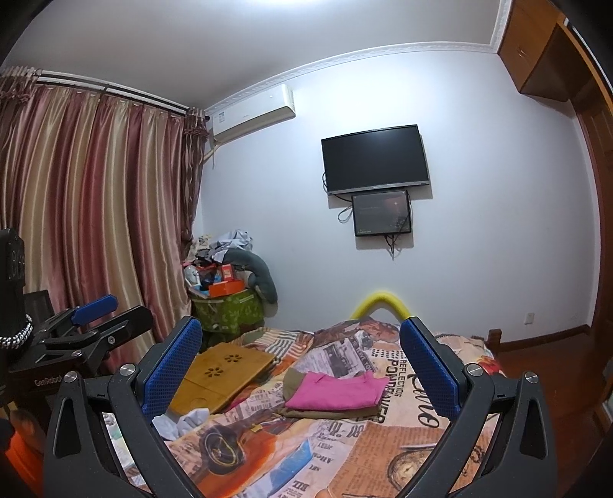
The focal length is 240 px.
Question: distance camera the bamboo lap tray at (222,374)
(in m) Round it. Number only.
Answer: 0.8

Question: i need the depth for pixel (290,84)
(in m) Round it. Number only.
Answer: 1.7

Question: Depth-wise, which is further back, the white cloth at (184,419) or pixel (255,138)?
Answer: pixel (255,138)

